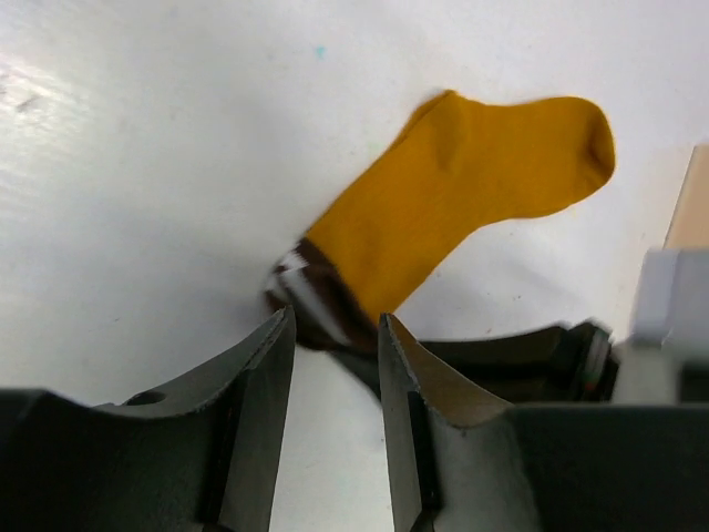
> Say whether the spot at x=403, y=501 is located less than 10 cm from the camera that shot this.
A. No
B. Yes
B
> Please report the distance between the lens and the spot at x=540, y=382.
A. 49.5 cm
B. 28.3 cm
C. 16.2 cm
C
> i need the depth for the spot at x=501, y=196
A. 97.8 cm
B. 55.3 cm
C. 31.3 cm
D. 172.9 cm
C
> Where along the depth axis is the spot at x=221, y=510, counting from the camera?
A. 7.4 cm
B. 11.0 cm
A
> Are the camera and the spot at x=391, y=437 separated by more than 4.5 cm?
A. No
B. Yes
B
> If you measured straight from the spot at x=540, y=382 to the spot at x=391, y=437 with a ruler, what would you get?
A. 4.0 cm
B. 8.6 cm
B
